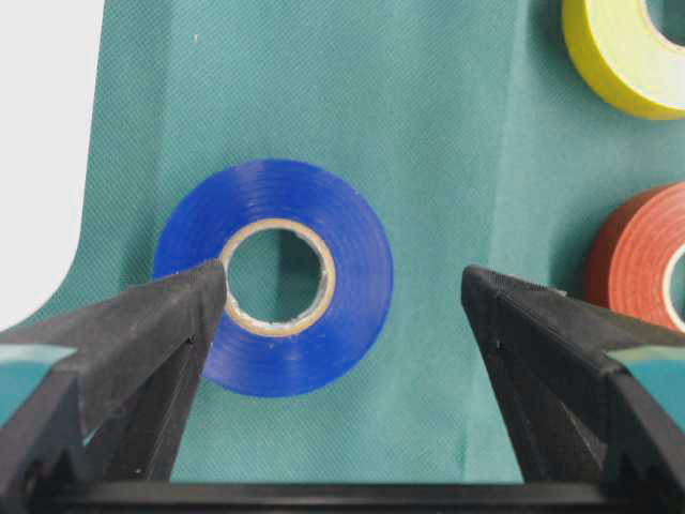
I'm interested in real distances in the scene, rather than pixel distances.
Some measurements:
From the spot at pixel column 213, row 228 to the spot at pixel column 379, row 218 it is 2.3 inches.
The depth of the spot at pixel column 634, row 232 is 8.8 inches.
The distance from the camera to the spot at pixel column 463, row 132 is 9.3 inches.
